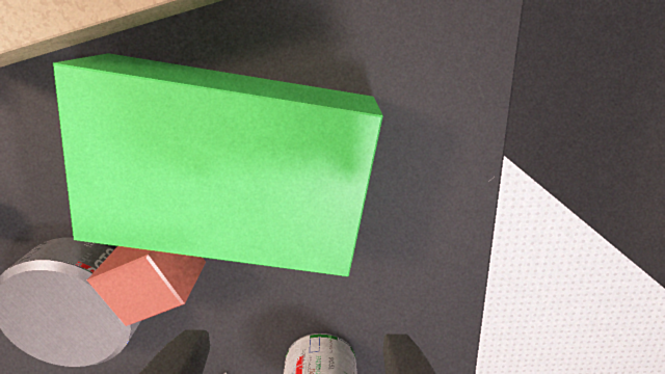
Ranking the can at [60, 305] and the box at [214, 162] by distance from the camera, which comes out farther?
The can
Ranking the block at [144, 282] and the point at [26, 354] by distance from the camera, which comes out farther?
The point at [26, 354]
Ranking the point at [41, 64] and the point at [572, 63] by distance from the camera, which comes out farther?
The point at [572, 63]
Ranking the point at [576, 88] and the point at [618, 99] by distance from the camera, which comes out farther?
The point at [576, 88]
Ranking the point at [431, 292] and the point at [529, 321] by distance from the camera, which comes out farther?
The point at [529, 321]
